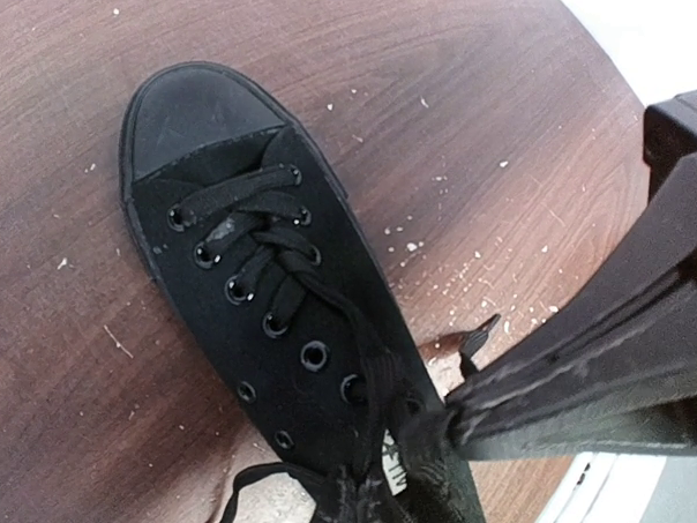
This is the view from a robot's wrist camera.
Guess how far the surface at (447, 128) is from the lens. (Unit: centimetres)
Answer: 23.7 centimetres.
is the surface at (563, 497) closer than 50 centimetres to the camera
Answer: Yes.
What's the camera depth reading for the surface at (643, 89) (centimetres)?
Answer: 40.3 centimetres.
